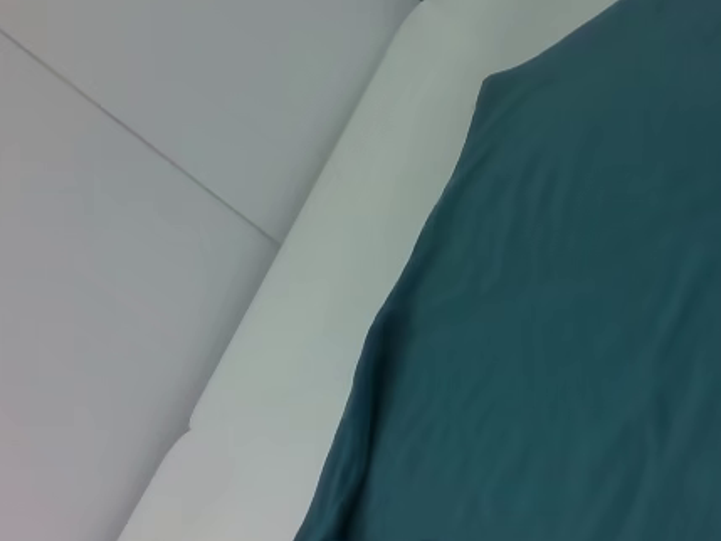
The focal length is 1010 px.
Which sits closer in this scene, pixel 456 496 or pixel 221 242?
pixel 456 496

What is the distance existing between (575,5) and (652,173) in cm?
29.3

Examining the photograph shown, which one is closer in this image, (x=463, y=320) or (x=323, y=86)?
(x=463, y=320)

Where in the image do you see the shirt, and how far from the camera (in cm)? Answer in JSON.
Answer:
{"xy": [699, 345], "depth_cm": 39.6}

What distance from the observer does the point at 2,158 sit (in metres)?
0.891

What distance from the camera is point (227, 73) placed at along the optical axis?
3.413ft

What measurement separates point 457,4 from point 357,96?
0.159 m

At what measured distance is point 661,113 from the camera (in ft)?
1.761

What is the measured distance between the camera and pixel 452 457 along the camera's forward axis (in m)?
0.494

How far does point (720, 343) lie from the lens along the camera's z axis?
387 mm

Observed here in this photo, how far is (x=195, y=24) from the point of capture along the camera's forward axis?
3.368ft

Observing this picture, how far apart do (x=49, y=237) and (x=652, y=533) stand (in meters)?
0.673

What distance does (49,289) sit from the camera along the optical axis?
89.5 centimetres

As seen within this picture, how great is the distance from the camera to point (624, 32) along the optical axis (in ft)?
2.090

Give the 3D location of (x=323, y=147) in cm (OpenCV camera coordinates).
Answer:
(-4.0, -13.3, 109.7)

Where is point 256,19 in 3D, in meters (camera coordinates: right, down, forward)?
(-0.109, -0.264, 1.071)

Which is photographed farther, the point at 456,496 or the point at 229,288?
the point at 229,288

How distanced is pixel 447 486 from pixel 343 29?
2.491ft
